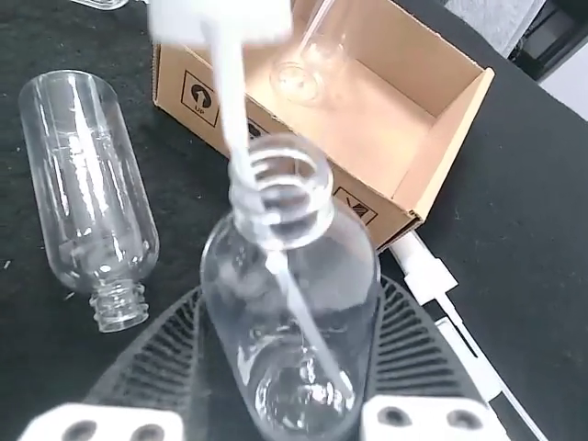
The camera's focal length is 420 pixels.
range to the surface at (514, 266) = 26.2 centimetres
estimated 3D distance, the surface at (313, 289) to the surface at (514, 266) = 21.3 centimetres
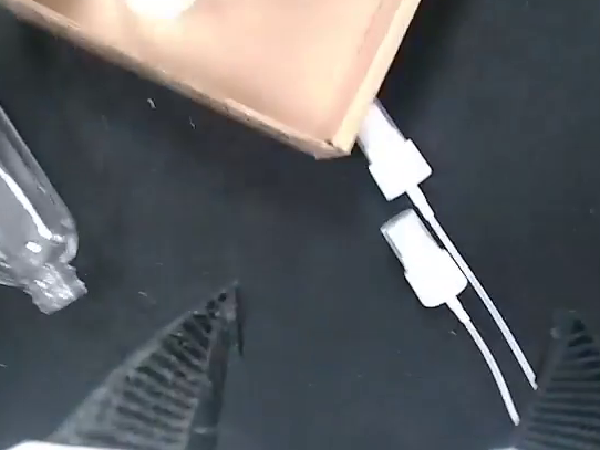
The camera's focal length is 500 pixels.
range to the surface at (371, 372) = 24.5 centimetres
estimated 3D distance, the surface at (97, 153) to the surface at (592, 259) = 23.9 centimetres
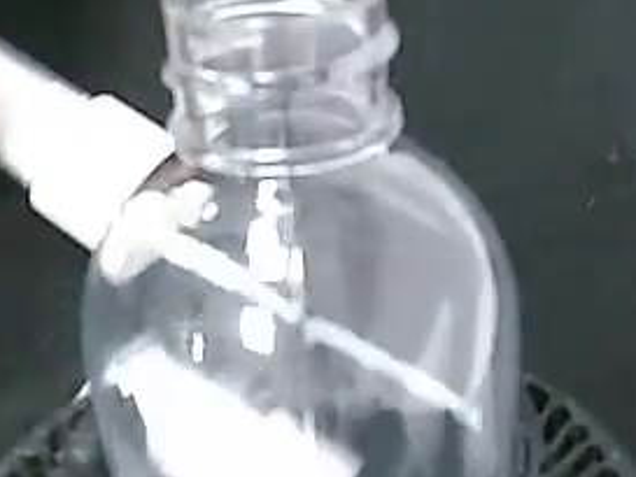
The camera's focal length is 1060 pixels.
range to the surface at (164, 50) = 19.9 centimetres
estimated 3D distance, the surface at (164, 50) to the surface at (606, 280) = 9.4 centimetres
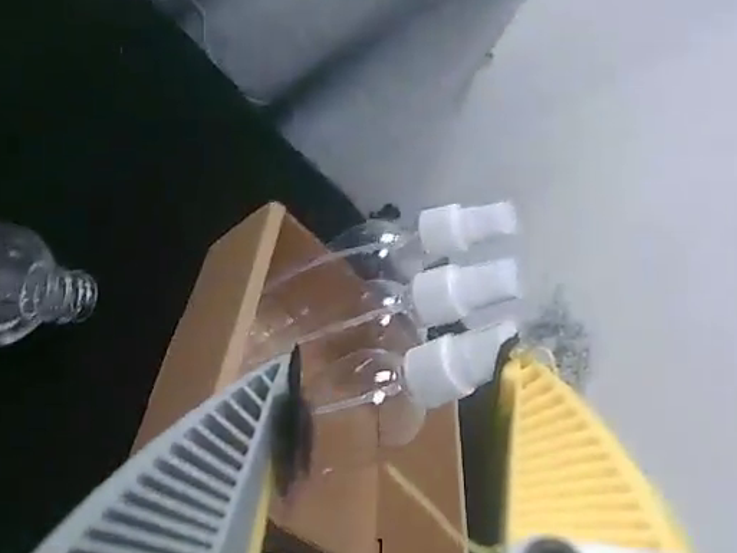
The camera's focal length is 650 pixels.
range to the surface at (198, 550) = 8.2 centimetres
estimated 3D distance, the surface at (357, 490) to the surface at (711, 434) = 66.1 centimetres
